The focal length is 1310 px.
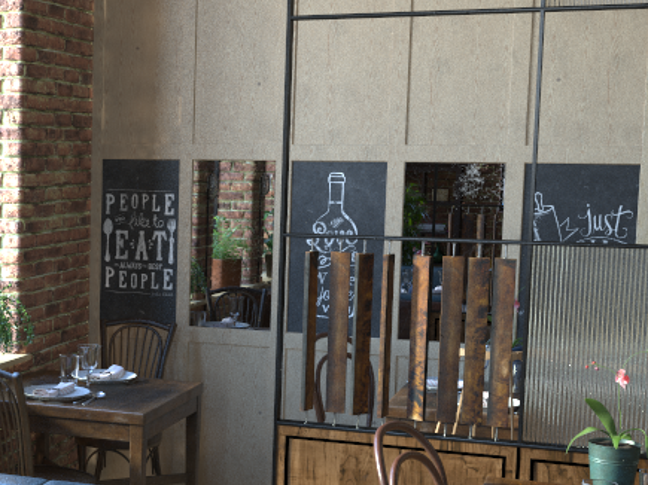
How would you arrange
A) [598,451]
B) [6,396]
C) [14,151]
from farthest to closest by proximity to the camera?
[14,151]
[6,396]
[598,451]

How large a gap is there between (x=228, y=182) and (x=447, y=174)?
0.95 meters

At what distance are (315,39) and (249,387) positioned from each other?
1.58 metres

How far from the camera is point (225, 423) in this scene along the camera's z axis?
608 cm

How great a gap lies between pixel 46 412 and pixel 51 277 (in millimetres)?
1026

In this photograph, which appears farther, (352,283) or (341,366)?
(352,283)

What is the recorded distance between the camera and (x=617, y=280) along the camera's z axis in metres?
4.01

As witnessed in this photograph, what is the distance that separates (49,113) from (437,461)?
8.37 ft

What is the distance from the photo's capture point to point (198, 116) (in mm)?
6024

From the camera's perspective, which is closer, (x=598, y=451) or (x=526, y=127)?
(x=598, y=451)

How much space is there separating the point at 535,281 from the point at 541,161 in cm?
176

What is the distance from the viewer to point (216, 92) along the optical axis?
19.7 feet

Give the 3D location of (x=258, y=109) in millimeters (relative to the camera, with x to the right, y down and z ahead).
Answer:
(-296, -595, 5967)

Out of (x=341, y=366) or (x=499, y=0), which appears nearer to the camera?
(x=341, y=366)

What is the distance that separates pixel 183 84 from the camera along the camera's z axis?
6022mm

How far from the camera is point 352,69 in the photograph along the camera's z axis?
5878mm

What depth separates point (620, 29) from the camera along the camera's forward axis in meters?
5.66

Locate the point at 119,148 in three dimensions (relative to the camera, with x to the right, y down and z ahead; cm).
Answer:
(-94, -45, 610)

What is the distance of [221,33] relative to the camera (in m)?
5.98

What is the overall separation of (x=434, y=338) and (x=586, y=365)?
186 cm

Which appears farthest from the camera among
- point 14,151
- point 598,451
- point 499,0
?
point 499,0

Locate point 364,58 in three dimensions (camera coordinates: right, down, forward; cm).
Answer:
(16, -79, 586)

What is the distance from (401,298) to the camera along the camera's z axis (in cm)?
589
